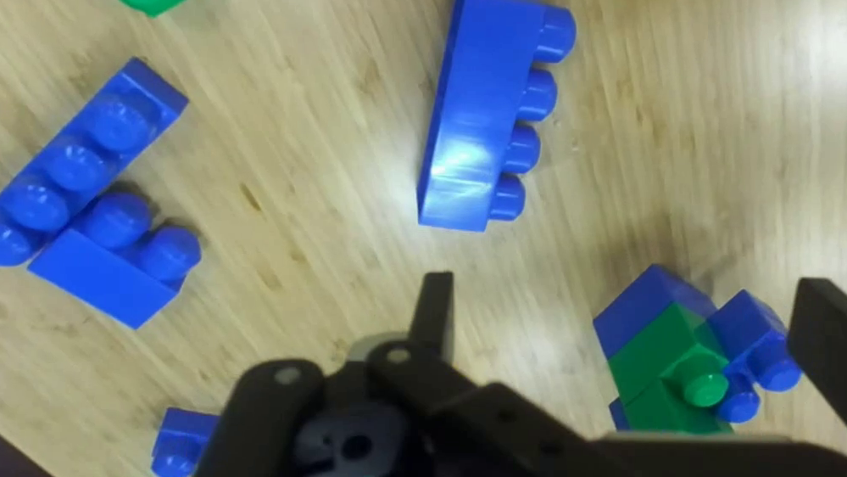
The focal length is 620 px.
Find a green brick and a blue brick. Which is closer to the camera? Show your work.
Green brick: pixel (672, 353), depth ≈ 37.6 cm
Blue brick: pixel (510, 30), depth ≈ 29.0 cm
Compare the depths: 29.0 < 37.6
Closer to the camera: blue brick
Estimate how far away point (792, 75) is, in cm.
35.6
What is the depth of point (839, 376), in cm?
13.9
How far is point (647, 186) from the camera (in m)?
0.389
